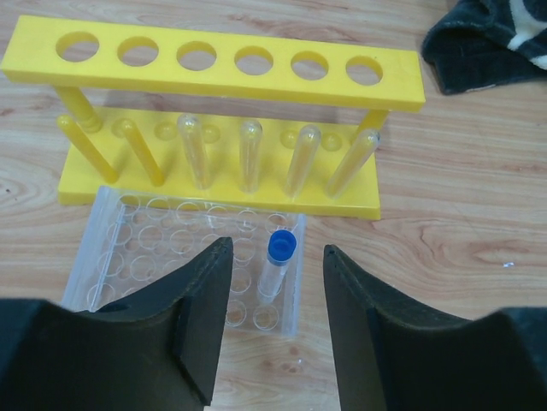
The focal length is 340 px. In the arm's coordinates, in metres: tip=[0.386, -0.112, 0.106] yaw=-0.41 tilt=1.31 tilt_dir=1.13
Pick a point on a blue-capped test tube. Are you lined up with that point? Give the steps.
Blue-capped test tube: pixel (282, 246)
Where the gripper would land if lowered straight down: (274, 257)
Gap right in the picture ~ 0.003 m
Gap up in the picture ~ 0.005 m
Picture right, in the arm's axes = (cos(yaw), sin(yaw)) = (cos(-0.41), sin(-0.41)) = (0.917, -0.399)
Picture up, in the arm's axes = (-sin(yaw), cos(yaw)) = (0.399, 0.917)
Move = gap right * picture right + gap up * picture up = 0.003 * (0.917, -0.399) + 0.005 * (0.399, 0.917) = (0.005, 0.003) m
Goal = tip + move = (0.386, -0.112) + (0.005, 0.003) = (0.391, -0.109) m
Distance to move = sqrt(0.005**2 + 0.003**2) = 0.006 m
Lined up (within 0.02 m)? 0.006 < 0.02, so yes
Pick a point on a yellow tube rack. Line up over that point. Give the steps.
Yellow tube rack: pixel (40, 40)
Where the gripper would land if lowered straight down: (274, 257)
Gap right in the picture ~ -0.130 m
Gap up in the picture ~ 0.107 m
Picture right, in the arm's axes = (cos(yaw), sin(yaw)) = (cos(-0.41), sin(-0.41)) = (0.917, -0.399)
Picture up, in the arm's axes = (-sin(yaw), cos(yaw)) = (0.399, 0.917)
Move = gap right * picture right + gap up * picture up = -0.130 * (0.917, -0.399) + 0.107 * (0.399, 0.917) = (-0.077, 0.150) m
Goal = tip + move = (0.386, -0.112) + (-0.077, 0.150) = (0.309, 0.038) m
Distance to move = sqrt((-0.077)**2 + 0.150**2) = 0.169 m
Lined up before the move (within 0.02 m)? 0.169 >= 0.02, so no
